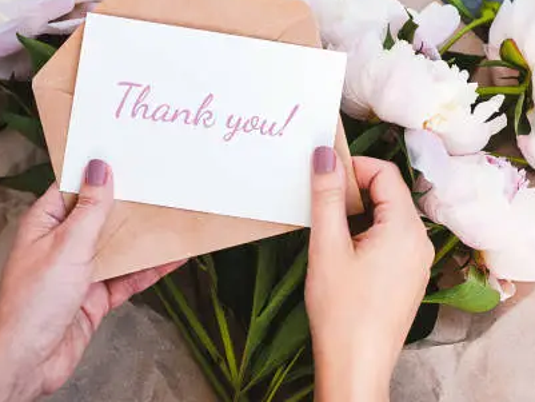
How long is it, the white greeting card? No need to be exact. Write numbers in words.
Answer: Fifteen centimetres
Compute the norm of the vector from the white greeting card at (202,118) to the kraft paper envelope at (194,11). No need to be exact. Write numbers in words.
Answer: Six centimetres
what depth is the green leaf at (275,303) at
No need to be exact. Write numbers in words.
Answer: Seventy-five centimetres
